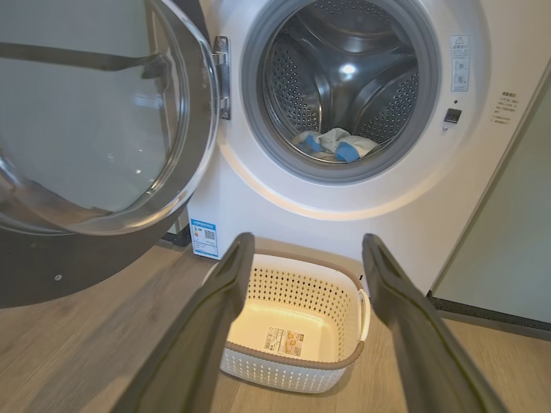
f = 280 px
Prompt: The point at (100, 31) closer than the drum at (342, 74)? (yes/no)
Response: yes

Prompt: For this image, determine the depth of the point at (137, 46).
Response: 34.8 centimetres

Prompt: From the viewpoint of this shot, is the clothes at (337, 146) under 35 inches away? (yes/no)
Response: yes

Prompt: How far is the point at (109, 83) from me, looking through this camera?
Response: 34.5 centimetres

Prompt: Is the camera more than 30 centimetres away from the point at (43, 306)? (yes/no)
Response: yes

